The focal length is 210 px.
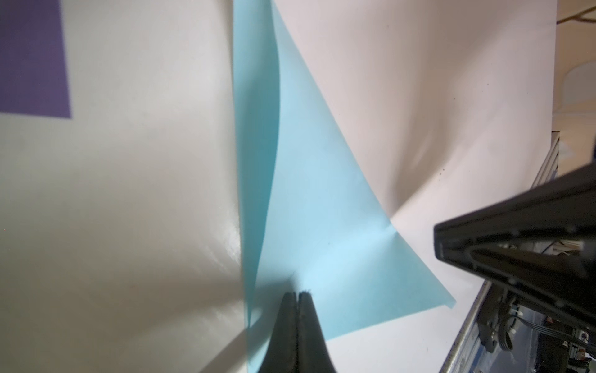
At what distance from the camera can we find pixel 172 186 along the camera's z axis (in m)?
0.07

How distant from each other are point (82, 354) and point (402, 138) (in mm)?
161

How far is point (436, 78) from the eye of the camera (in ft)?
0.46

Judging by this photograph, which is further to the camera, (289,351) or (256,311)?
(256,311)

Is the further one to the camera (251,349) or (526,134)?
(526,134)

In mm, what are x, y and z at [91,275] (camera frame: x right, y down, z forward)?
(-60, 25, 61)

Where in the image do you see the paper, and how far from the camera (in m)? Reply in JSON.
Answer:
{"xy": [315, 194], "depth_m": 0.097}

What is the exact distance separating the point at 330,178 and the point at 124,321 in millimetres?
90

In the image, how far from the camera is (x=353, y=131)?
103 millimetres

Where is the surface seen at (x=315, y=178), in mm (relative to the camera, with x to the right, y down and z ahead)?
(8, -3, 95)

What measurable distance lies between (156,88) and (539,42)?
0.43 meters

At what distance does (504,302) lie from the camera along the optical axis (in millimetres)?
262

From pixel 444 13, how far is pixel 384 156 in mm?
103

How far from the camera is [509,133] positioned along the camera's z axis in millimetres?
237

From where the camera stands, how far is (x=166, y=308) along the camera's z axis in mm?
73

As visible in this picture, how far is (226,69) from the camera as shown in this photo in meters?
0.07

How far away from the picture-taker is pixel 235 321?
0.286ft

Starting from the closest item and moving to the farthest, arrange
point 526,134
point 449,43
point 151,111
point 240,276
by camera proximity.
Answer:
point 151,111 < point 240,276 < point 449,43 < point 526,134
